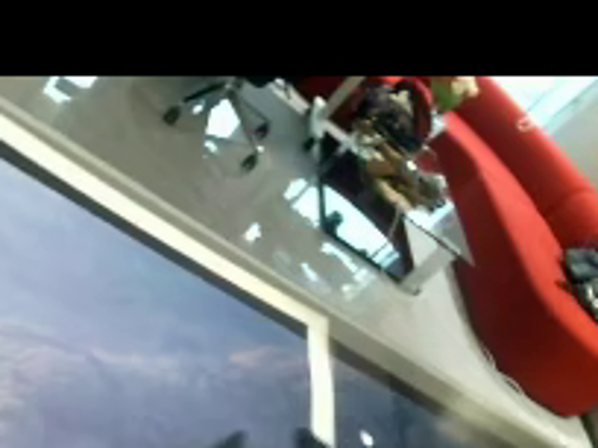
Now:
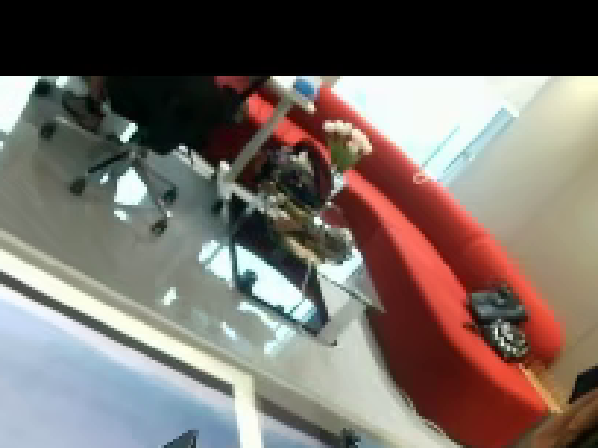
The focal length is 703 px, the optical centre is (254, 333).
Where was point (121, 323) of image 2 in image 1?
[207, 263]
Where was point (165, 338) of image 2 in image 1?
[251, 281]
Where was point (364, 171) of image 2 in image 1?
[465, 114]
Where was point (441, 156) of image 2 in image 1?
[547, 102]
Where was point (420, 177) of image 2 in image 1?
[524, 123]
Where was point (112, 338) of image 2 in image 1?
[197, 278]
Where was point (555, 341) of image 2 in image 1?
out of view
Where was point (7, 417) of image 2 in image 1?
[87, 356]
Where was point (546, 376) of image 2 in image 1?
out of view
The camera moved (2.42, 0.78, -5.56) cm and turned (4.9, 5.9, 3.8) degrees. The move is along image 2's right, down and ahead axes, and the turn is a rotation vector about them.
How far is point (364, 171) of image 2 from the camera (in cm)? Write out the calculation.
Same point in image 1: (465, 114)
Lens distortion: small
Corrected for the turn = (465, 114) rotated by (-4.9, -5.9, -3.8) degrees = (372, 172)
Shift in x = 372 - 364 = 8 px, too small to triangulate
Estimated depth ≈ 441.3 cm
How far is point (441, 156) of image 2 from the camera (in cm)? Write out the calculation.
Same point in image 1: (547, 102)
Lens distortion: small
Corrected for the turn = (547, 102) rotated by (-4.9, -5.9, -3.8) degrees = (446, 158)
Shift in x = 446 - 441 = 5 px, too small to triangulate
Estimated depth ≈ 462.8 cm
